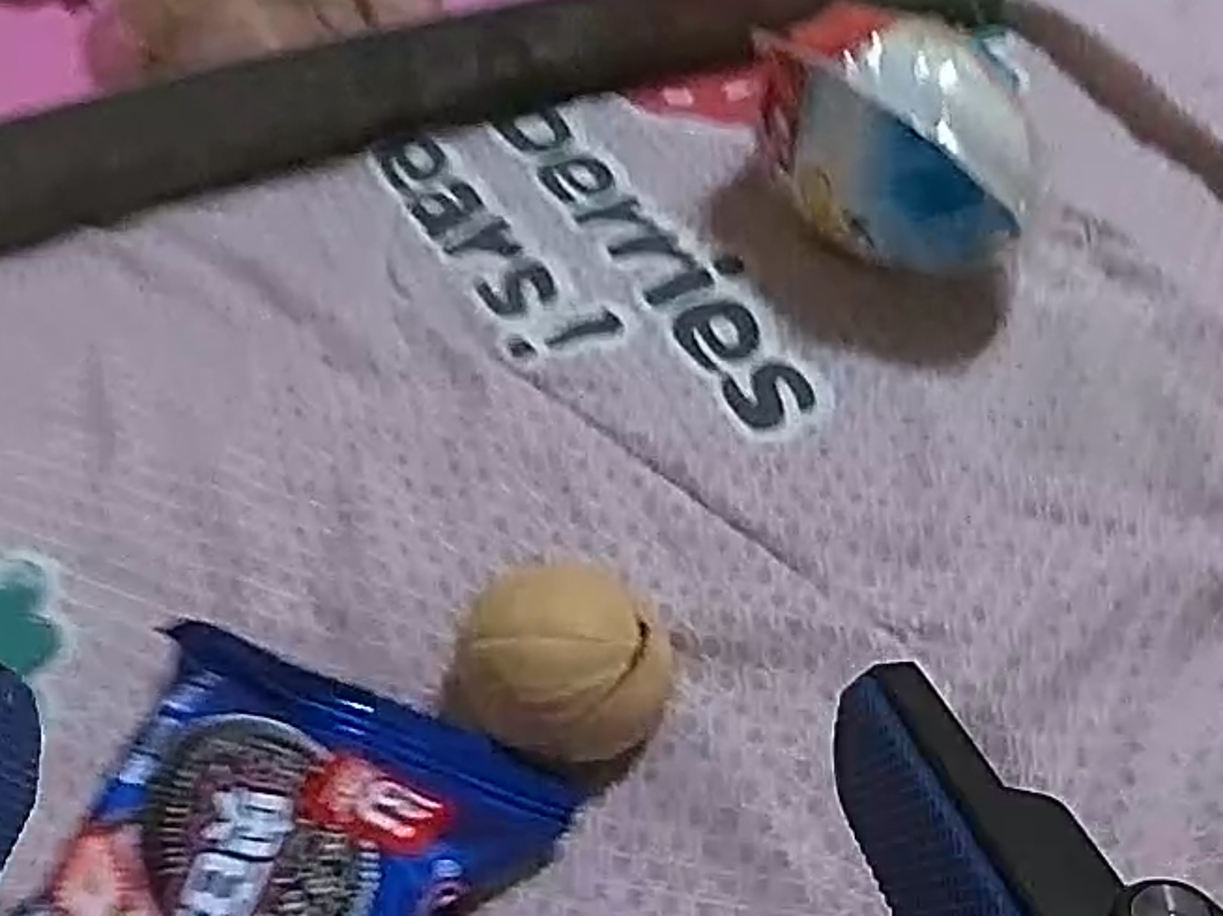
Q1. To get the tan ball at pixel 560,662 over to the blue cookie packet at pixel 279,905, would it have to go right or left in the image?
A1. left

Q2. Measured from the blue cookie packet at pixel 279,905, is the tan ball at pixel 560,662 up or down in the camera frame?
A2. up

Q3. What 3D move in camera directions (left/right, up/down, forward/back) takes the dark shallow tray at pixel 447,83 to the position of the tan ball at pixel 560,662? [metres] Positive means right and up and forward.
A3. [+0.02, -0.11, -0.11]

